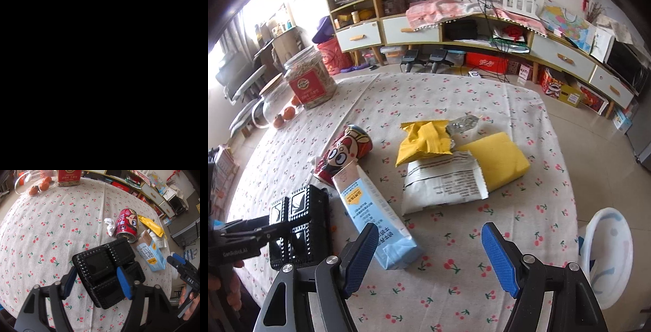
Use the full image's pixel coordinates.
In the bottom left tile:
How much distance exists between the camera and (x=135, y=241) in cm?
17.5

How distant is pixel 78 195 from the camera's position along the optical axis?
195 millimetres

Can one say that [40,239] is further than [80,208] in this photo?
No

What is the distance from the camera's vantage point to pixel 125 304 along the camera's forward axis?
13.7 centimetres

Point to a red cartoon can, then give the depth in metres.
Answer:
[127, 225], 0.153 metres

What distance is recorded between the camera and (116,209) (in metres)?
0.223

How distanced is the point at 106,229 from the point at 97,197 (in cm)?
12.5

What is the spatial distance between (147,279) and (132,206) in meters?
0.275

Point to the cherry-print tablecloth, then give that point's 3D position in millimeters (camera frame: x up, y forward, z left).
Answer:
(44, 235), at (29, 134, 112)

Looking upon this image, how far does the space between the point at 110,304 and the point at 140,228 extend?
24.4cm

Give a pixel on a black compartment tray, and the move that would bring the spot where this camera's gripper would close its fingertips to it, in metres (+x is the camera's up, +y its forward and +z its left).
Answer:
[100,264], offset (0.011, -0.022, -0.005)

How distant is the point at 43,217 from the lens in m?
0.144

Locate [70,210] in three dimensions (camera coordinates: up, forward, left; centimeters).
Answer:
(9.6, 17.0, 6.5)

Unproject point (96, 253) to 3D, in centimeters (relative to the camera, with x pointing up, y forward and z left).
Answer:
(-0.7, 11.2, 0.0)

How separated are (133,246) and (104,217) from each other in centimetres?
10.7

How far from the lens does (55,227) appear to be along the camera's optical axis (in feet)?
0.479

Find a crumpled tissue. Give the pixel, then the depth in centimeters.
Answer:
(110, 226), 16.0 centimeters

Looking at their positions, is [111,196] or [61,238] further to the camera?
[111,196]

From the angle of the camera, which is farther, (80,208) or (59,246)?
(80,208)

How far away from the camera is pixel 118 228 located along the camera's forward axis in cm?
16.2

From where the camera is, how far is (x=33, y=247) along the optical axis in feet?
0.391
